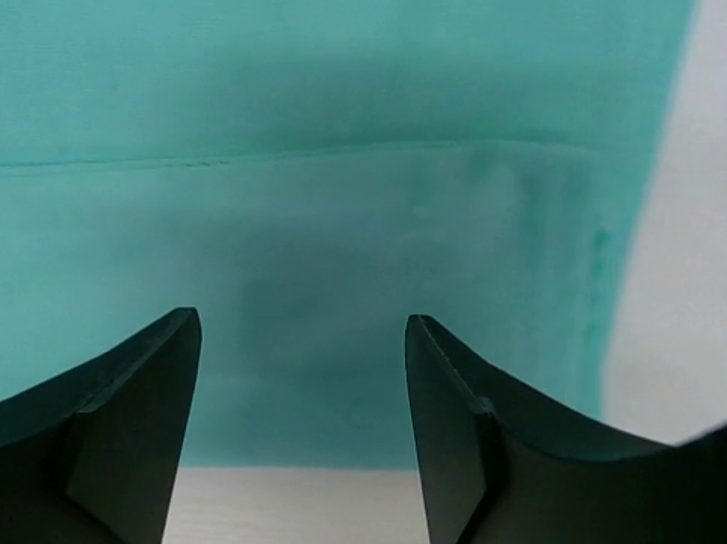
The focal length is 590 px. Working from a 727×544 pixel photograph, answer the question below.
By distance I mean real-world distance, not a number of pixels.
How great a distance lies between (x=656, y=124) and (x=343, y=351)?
0.383 feet

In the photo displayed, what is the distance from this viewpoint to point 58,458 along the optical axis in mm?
69

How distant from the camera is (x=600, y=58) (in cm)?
16.5

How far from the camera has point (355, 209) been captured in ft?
0.589

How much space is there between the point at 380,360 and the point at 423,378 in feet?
0.254

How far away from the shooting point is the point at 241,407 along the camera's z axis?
0.206 meters

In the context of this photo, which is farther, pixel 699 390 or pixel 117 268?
pixel 699 390

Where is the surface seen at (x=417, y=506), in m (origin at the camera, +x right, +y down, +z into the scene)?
(0.021, 0.090, 0.228)

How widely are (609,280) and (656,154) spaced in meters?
0.041

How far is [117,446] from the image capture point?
3.53 inches

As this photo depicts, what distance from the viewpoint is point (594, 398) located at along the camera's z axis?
0.212 meters

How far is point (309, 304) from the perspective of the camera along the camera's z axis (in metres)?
0.191

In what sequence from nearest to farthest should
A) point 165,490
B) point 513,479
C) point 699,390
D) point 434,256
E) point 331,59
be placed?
1. point 513,479
2. point 165,490
3. point 331,59
4. point 434,256
5. point 699,390

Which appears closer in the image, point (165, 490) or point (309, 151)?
point (165, 490)

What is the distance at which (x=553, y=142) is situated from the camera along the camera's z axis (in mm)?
174

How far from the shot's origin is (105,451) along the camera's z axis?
0.085m

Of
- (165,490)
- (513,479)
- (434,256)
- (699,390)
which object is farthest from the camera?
(699,390)

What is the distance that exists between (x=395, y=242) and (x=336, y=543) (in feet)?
0.421

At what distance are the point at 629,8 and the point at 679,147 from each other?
0.043 metres

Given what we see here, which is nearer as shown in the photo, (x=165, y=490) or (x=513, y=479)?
(x=513, y=479)

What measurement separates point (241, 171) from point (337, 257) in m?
0.040

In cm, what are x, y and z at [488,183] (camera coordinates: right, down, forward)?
(3.7, -2.6, 17.8)

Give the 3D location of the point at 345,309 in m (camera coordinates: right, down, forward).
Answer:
(-0.006, 0.012, 0.193)
